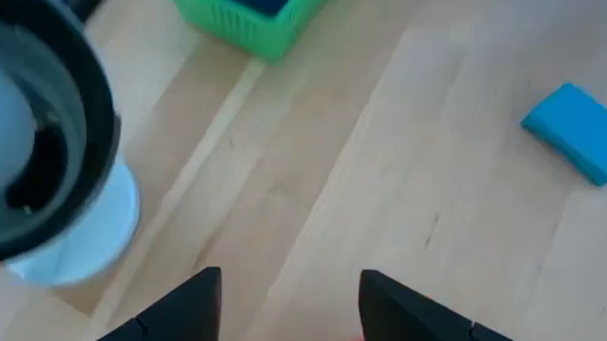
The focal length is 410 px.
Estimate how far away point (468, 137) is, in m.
0.275
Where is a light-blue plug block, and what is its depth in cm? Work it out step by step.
Position in the image: (569, 121)
Opposite edges: (568, 158), (606, 110)
Size in the image = √((606 − 568)² + (158 − 110)²) = 61 px
True size ≈ 3.6 cm
Depth = focal length × true size / size in the image = 410 × 3.6 / 61 = 24.2 cm
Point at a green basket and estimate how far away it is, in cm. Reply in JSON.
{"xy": [262, 33], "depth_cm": 27.4}
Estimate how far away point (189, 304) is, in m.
0.081
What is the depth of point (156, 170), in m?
0.294
